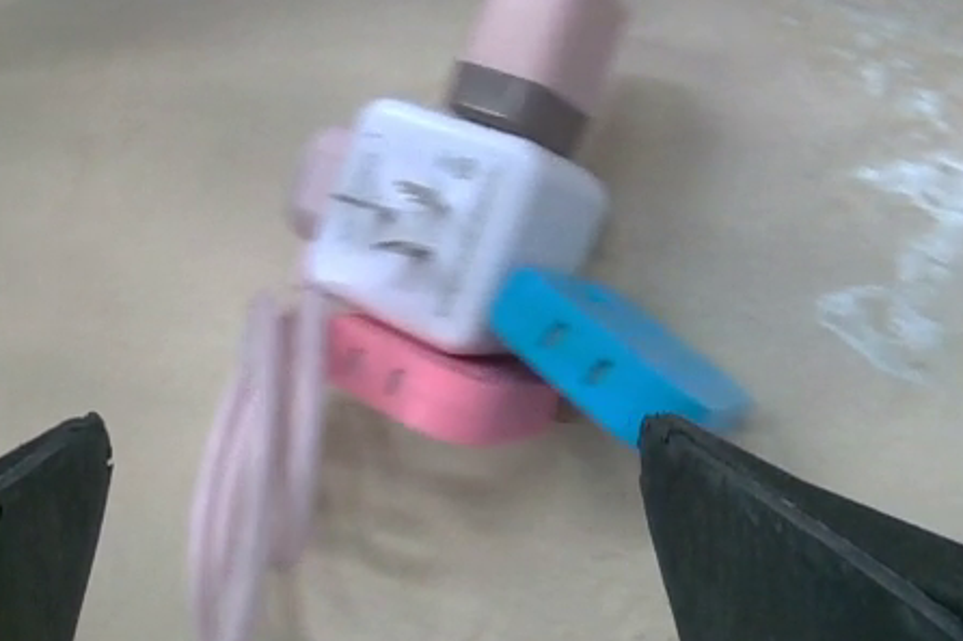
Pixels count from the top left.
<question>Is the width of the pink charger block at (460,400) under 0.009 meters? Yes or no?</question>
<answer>No</answer>
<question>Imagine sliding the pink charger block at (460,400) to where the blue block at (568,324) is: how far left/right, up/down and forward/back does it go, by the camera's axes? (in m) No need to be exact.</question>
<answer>Right 0.02 meters, then up 0.02 meters, then back 0.01 meters</answer>
